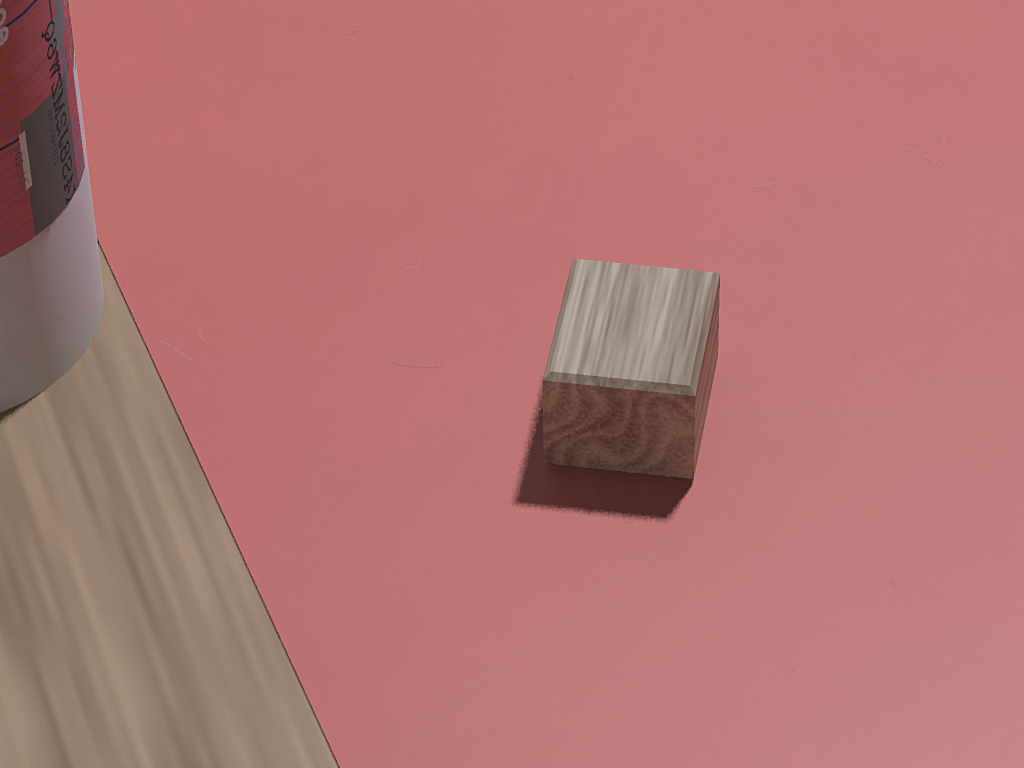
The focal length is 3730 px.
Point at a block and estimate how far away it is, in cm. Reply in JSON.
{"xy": [631, 368], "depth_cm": 74.3}
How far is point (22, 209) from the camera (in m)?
0.748
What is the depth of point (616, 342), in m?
0.749
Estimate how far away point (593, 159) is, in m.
0.833
